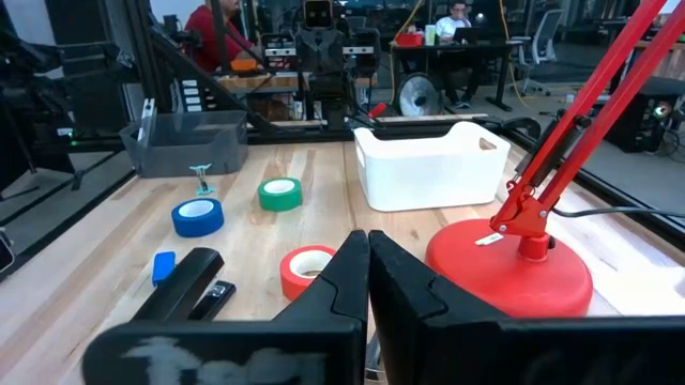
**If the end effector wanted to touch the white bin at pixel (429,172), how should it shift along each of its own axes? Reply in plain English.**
Using the gripper's own axes, the move from the fingertips to the white bin at pixel (429,172) is 10.3 cm to the right, 8.0 cm down and 33.1 cm forward.

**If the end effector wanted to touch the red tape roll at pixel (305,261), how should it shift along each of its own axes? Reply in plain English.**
You'd move 4.6 cm to the left, 13.6 cm down and 21.1 cm forward.

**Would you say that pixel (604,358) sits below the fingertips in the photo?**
Yes.

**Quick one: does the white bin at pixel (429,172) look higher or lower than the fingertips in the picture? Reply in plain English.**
The white bin at pixel (429,172) is higher in the picture.

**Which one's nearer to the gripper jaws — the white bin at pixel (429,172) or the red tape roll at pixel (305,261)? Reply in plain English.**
The red tape roll is the nearer one.

